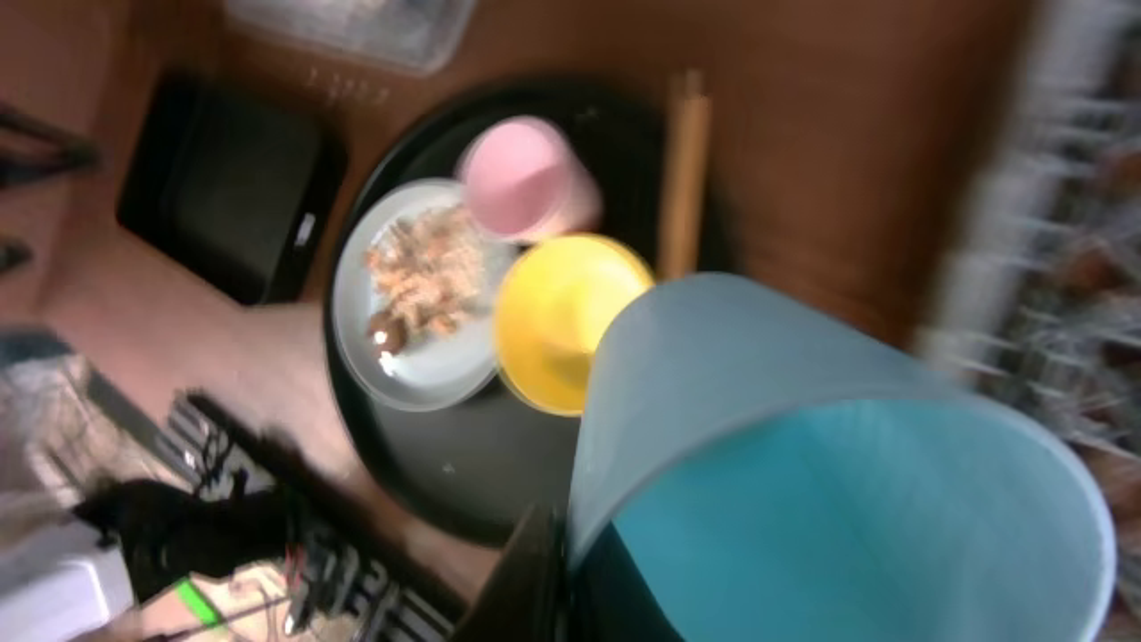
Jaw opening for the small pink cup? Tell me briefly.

Roughly 79 mm.

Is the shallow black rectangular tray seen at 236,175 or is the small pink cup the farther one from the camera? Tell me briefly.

The shallow black rectangular tray, by depth.

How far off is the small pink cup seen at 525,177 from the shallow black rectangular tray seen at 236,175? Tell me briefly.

Approximately 402 mm.

